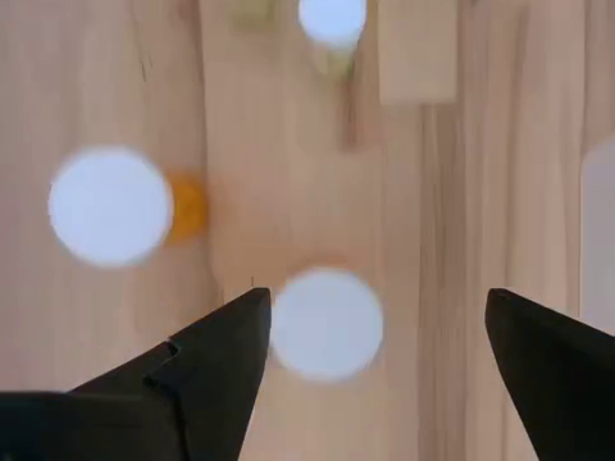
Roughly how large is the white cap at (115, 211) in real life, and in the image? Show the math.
Physical span ≈ 4.6 cm
Endpoints: (66, 162), (153, 249)
Span in pixels = √((153 − 66)² + (249 − 162)²) = 123 px
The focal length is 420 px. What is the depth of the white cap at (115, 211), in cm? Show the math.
Depth = focal length × physical span ÷ span in pixels = 420 × 4.6 ÷ 123 = 15.7 cm
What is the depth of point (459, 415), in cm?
23.8
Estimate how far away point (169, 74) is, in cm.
21.6
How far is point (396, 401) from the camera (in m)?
0.236
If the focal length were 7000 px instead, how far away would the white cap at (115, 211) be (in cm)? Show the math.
Depth = focal length × physical span ÷ span in pixels = 7000 × 4.6 ÷ 123 = 261.8 cm
